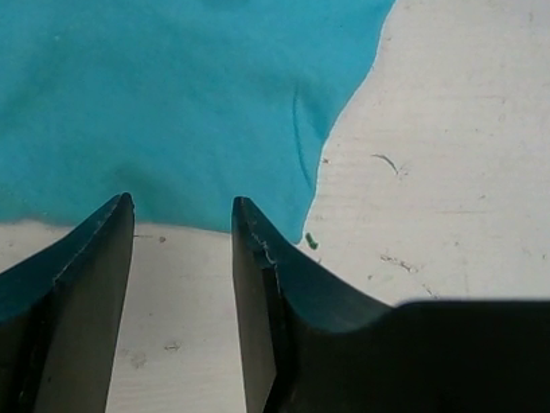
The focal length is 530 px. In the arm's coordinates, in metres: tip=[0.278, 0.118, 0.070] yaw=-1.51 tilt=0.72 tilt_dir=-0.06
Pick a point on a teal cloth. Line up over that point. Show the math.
Teal cloth: at (139, 8)
Where the gripper would land: (172, 169)
Error right in the picture ≈ -0.011 m
Error up in the picture ≈ 0.060 m
Picture right, in the arm's axes = (cos(yaw), sin(yaw)) = (cos(-1.51), sin(-1.51)) = (0.061, -0.998)
Picture up, in the arm's axes = (-sin(yaw), cos(yaw)) = (0.998, 0.061)
Move = error right × picture right + error up × picture up = -0.011 × (0.061, -0.998) + 0.060 × (0.998, 0.061) = (0.059, 0.015) m
Goal = tip + move = (0.278, 0.118) + (0.059, 0.015) = (0.337, 0.133) m
Length of the move = √(0.059² + 0.015²) = 0.061 m
Lined up before the move (within 0.02 m)? 0.061 ≥ 0.02, so no
